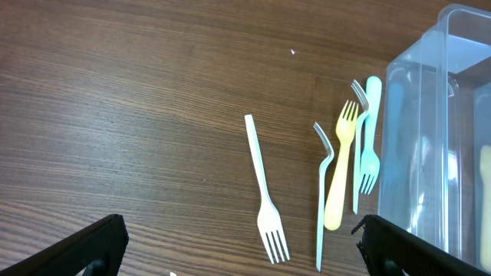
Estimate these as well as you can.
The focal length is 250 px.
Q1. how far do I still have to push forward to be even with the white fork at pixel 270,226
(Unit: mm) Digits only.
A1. 135

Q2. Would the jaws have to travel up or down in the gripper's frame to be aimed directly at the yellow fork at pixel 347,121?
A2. down

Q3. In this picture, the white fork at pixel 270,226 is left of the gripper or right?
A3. right

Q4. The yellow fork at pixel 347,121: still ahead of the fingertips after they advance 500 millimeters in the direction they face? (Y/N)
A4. N.

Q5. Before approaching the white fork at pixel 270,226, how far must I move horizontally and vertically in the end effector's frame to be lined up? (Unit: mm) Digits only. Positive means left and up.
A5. [-28, -138]

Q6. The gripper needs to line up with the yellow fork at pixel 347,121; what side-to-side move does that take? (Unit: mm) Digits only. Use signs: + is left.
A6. -129

